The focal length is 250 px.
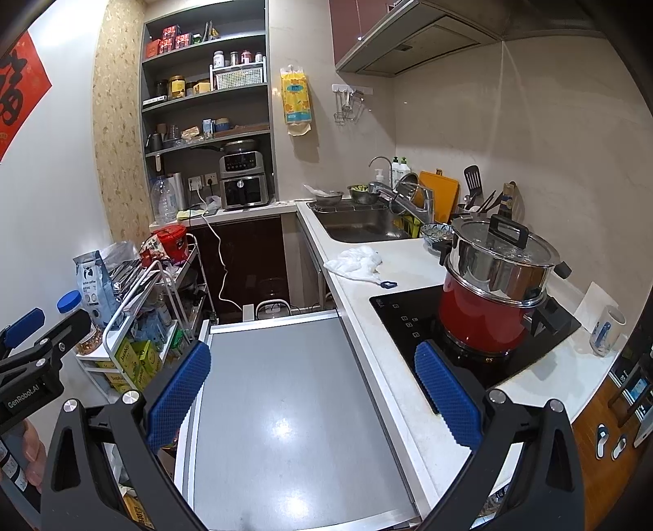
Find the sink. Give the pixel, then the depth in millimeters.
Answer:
(359, 227), 1364 millimeters

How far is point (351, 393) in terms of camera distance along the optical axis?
45.6 centimetres

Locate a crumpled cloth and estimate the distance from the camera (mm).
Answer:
(354, 262), 651 mm

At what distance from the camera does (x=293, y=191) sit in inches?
53.98

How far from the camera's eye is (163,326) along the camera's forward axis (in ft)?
2.903

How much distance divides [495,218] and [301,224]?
0.924 metres

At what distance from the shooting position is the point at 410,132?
3.688ft

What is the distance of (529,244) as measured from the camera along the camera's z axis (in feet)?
1.022

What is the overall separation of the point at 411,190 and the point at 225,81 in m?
1.168

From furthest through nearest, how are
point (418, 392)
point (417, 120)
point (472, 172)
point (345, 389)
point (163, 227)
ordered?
point (163, 227) → point (417, 120) → point (472, 172) → point (345, 389) → point (418, 392)

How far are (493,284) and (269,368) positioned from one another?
1.534ft

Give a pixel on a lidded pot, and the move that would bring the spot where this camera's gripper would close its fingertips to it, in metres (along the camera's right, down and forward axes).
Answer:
(496,282), offset (0.261, -0.027, 0.164)

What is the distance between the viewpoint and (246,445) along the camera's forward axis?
35.9cm

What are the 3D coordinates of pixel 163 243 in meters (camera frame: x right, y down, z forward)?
(-0.735, -0.159, 1.063)

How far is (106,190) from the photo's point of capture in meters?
0.780

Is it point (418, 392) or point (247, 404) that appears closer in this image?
point (418, 392)

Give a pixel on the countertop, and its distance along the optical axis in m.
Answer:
[412, 262], 0.671 m

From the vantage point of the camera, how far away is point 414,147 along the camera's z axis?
1.129 m

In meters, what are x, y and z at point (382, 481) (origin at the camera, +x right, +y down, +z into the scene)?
(0.107, 0.324, 0.288)

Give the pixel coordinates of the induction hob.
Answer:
(412, 315)

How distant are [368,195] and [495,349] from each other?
1.072 m

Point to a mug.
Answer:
(607, 331)

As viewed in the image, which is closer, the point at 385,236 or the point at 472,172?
the point at 472,172
